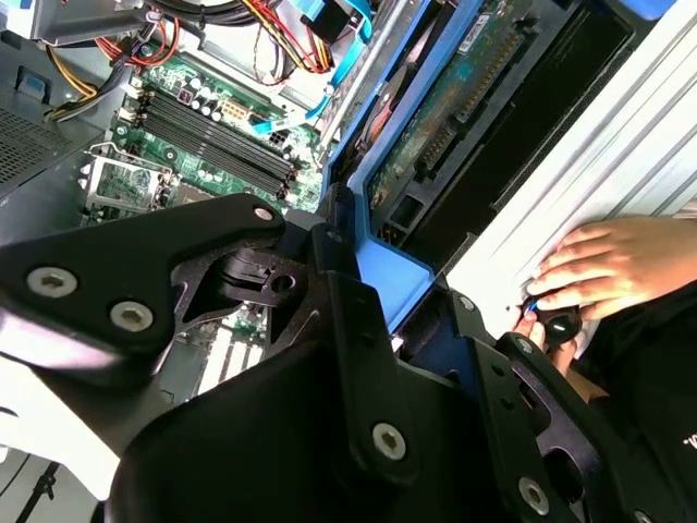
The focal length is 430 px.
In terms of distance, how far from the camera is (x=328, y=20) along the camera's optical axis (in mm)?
166

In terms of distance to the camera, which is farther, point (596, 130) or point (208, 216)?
point (596, 130)

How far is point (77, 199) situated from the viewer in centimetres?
38.8

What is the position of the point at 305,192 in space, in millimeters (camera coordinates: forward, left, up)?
(401, 39, 62)

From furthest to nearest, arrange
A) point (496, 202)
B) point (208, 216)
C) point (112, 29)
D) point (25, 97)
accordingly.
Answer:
point (25, 97) → point (112, 29) → point (496, 202) → point (208, 216)

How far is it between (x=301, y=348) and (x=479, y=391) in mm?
38

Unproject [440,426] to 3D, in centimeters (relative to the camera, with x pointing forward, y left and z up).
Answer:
(8.2, -1.8, -3.2)

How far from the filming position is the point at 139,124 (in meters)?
0.356

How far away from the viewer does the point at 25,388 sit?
0.063 metres

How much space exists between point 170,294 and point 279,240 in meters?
0.041

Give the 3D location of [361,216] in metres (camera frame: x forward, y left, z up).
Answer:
(0.140, -0.004, 0.014)

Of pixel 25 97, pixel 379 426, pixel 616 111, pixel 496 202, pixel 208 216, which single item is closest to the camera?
pixel 379 426

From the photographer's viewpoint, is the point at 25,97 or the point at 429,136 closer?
the point at 429,136

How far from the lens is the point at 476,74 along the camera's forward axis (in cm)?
12.2

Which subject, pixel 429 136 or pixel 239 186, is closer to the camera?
pixel 429 136

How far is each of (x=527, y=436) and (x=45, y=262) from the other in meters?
0.090

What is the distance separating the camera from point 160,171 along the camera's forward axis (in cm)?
38.1

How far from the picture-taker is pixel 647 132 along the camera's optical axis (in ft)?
1.300

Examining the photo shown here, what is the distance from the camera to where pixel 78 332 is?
0.061 meters

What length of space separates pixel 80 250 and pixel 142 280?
12mm

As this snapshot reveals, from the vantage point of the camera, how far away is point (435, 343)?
123mm

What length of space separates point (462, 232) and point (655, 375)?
66.9cm
